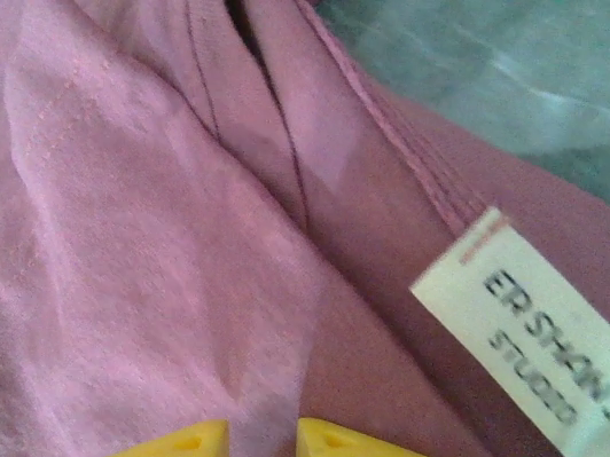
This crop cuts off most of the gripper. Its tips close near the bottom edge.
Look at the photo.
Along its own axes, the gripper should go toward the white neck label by 4.3 centimetres right and 3.0 centimetres up.
